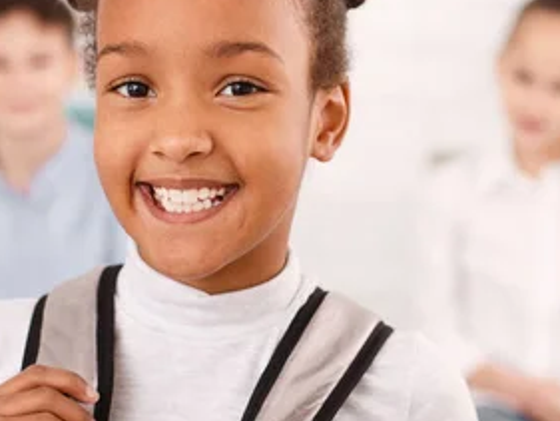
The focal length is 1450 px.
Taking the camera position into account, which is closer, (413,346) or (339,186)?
(413,346)

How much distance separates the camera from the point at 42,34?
61.3 inches

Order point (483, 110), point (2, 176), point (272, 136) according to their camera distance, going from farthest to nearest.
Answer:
point (483, 110)
point (2, 176)
point (272, 136)

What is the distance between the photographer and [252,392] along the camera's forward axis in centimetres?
58

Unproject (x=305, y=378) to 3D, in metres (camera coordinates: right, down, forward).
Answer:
(0.01, 0.07, 0.57)

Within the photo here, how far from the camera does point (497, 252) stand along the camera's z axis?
5.21 feet

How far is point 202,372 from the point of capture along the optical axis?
594 millimetres

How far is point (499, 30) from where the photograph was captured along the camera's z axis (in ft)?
5.70

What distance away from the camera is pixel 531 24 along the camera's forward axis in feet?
5.25

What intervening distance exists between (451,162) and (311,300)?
1077 mm

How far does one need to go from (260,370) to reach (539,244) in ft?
3.39

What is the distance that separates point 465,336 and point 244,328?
1.01m

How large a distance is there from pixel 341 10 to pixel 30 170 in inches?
35.8

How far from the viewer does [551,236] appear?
1.58m

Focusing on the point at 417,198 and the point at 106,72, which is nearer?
the point at 106,72

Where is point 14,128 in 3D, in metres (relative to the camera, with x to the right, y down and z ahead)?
(-0.27, -0.08, 1.54)

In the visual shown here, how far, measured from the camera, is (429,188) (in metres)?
1.65

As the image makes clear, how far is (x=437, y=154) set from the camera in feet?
5.52

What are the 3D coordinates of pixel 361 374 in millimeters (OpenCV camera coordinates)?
(33, 66, 586)

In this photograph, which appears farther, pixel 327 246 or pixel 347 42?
pixel 327 246

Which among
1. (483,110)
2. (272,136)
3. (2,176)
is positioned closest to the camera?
(272,136)

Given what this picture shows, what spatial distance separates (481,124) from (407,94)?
99 millimetres

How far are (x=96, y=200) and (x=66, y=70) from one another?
1.18 feet
